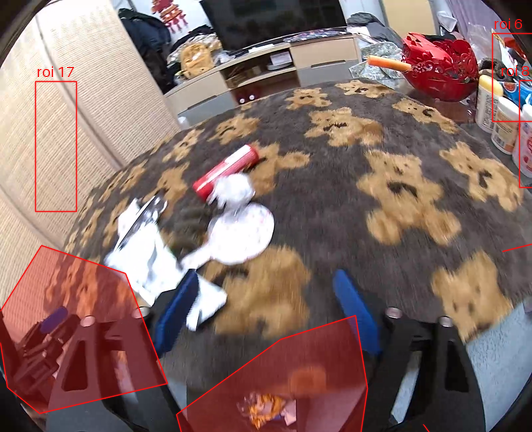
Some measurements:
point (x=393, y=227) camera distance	14.9 centimeters
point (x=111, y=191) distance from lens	46.5 centimeters
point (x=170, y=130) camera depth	99.1 centimeters
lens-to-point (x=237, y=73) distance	123.3 centimeters
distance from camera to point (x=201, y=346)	14.3 centimeters
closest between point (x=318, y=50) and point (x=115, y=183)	Point (x=115, y=183)
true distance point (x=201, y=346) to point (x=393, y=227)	19.2 centimeters
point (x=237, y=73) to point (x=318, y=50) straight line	60.6 centimeters
